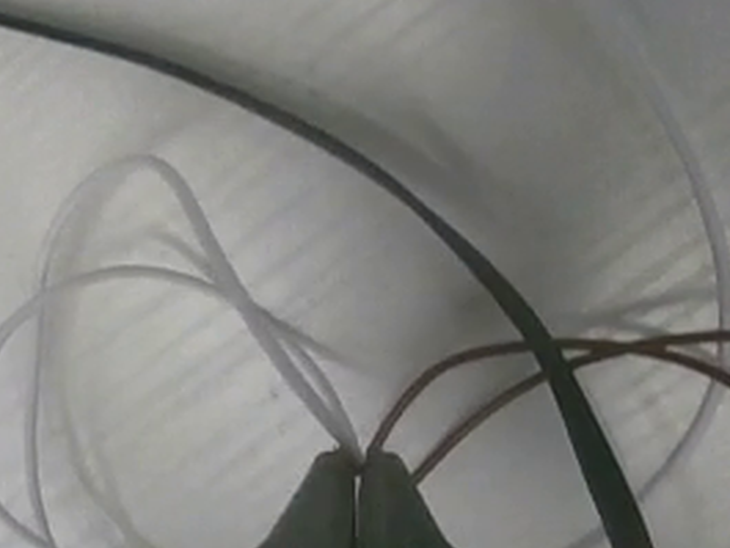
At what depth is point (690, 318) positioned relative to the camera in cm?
16.7

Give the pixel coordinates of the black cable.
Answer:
(585, 433)

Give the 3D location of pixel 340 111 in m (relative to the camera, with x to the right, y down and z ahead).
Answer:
(-0.004, -0.024, 0.164)

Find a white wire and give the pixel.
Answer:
(37,304)

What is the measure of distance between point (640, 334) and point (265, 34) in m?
0.073

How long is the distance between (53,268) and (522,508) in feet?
0.283

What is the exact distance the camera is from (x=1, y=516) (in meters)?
0.186

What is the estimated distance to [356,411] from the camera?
0.577ft

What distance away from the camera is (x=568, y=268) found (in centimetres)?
16.6

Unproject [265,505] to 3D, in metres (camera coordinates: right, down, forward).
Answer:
(-0.017, 0.040, 0.182)

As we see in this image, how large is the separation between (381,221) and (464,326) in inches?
0.83

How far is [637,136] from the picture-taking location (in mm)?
161

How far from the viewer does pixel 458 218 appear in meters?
0.166

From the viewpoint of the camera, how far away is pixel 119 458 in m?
0.182

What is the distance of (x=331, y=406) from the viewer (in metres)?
0.176

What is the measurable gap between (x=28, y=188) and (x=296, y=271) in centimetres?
4.4
